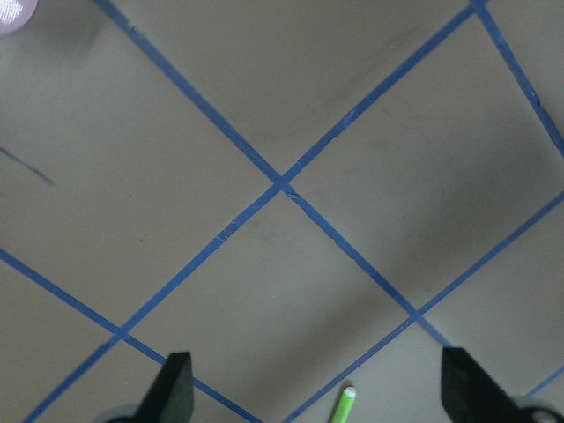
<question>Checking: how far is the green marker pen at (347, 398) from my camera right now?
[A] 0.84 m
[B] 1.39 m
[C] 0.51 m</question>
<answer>C</answer>
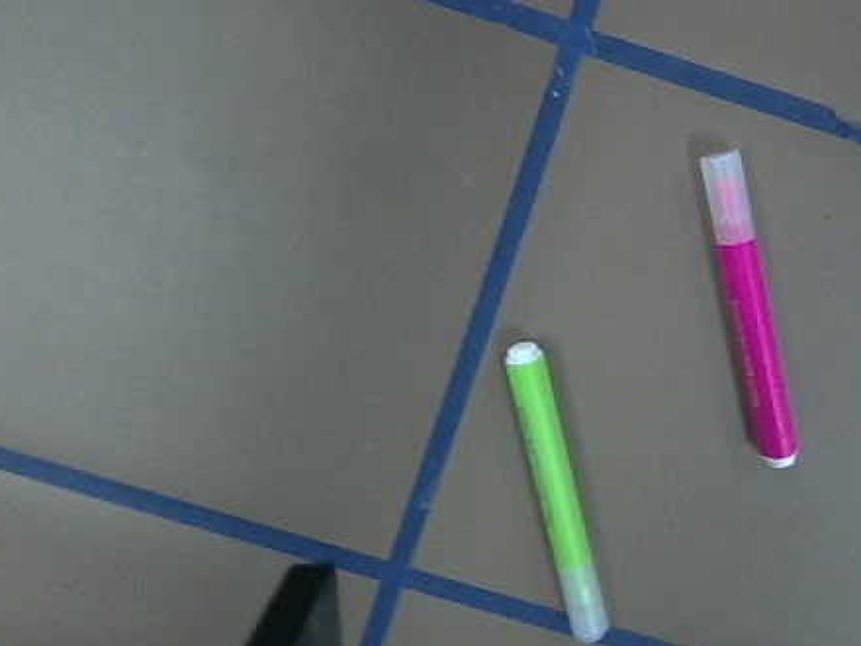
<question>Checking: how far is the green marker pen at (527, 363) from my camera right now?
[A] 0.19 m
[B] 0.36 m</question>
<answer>B</answer>
